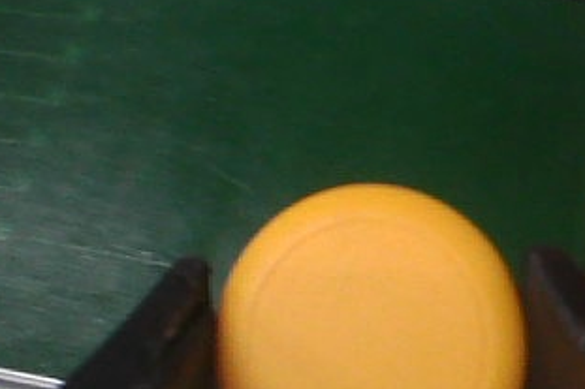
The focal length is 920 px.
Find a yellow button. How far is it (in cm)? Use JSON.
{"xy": [373, 339], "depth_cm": 10.4}
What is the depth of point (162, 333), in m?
0.092
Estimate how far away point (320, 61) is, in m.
0.296
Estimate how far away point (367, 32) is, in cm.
30.0
